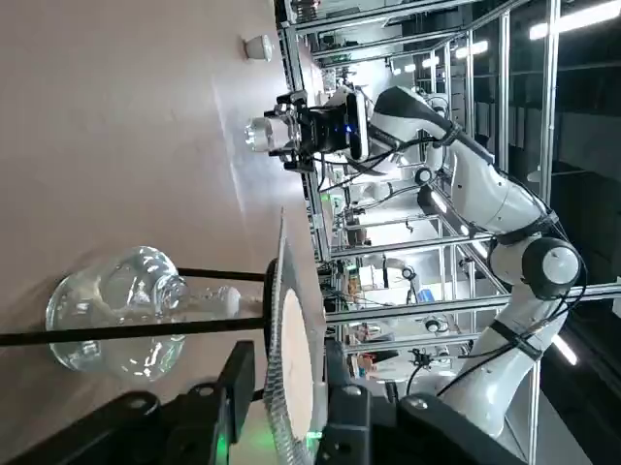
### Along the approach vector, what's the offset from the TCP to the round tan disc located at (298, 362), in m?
It's 0.05m.

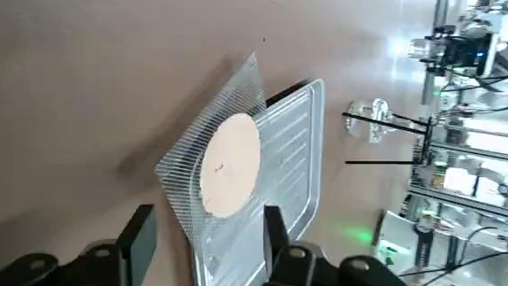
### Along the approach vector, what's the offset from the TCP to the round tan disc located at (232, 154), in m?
It's 0.12m.

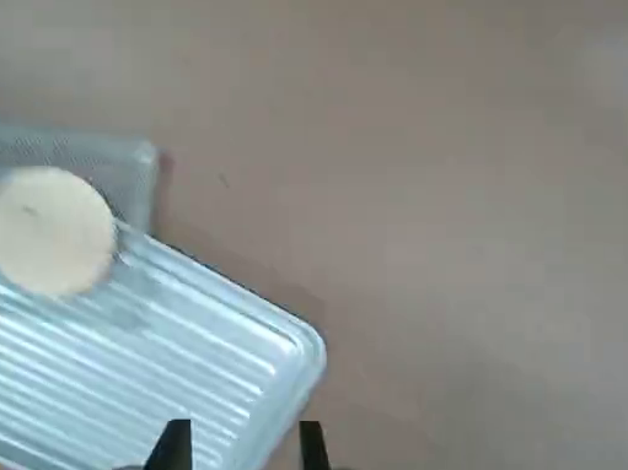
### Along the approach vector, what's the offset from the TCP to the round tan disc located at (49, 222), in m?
It's 0.16m.

